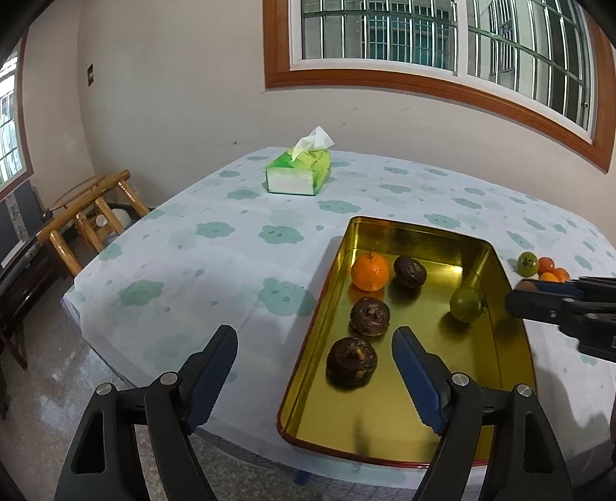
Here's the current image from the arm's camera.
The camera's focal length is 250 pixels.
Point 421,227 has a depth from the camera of 26 cm.
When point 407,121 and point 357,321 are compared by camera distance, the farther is point 407,121.
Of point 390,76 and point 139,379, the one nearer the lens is point 139,379.
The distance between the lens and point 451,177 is 55 cm.
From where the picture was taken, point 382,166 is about 58 cm away.
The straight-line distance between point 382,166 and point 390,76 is 41 cm.
